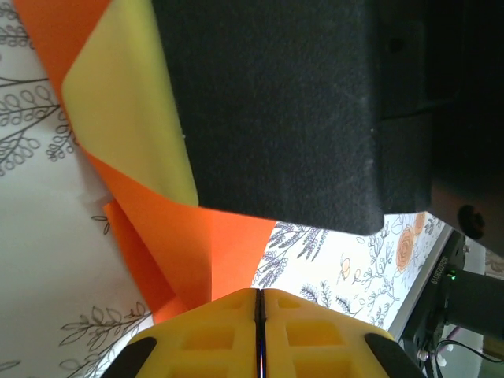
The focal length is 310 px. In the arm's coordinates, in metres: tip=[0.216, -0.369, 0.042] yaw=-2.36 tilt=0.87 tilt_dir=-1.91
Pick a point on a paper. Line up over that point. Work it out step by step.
Paper: at (190, 245)
Where the gripper would land: (215, 282)
Error right in the picture ≈ -0.011 m
Error up in the picture ≈ 0.016 m
Picture right, in the arm's axes = (cos(yaw), sin(yaw)) = (cos(-2.36), sin(-2.36)) = (-0.710, -0.704)
Picture up, in the arm's axes = (-sin(yaw), cos(yaw)) = (0.704, -0.710)
Move = error right × picture right + error up × picture up = -0.011 × (-0.710, -0.704) + 0.016 × (0.704, -0.710) = (0.019, -0.004) m
Goal = tip + move = (0.216, -0.369) + (0.019, -0.004) = (0.235, -0.373) m
Distance to move = √(0.019² + (-0.004)²) = 0.019 m
Lined up to begin with (within 0.02 m)? 0.019 < 0.02, so yes
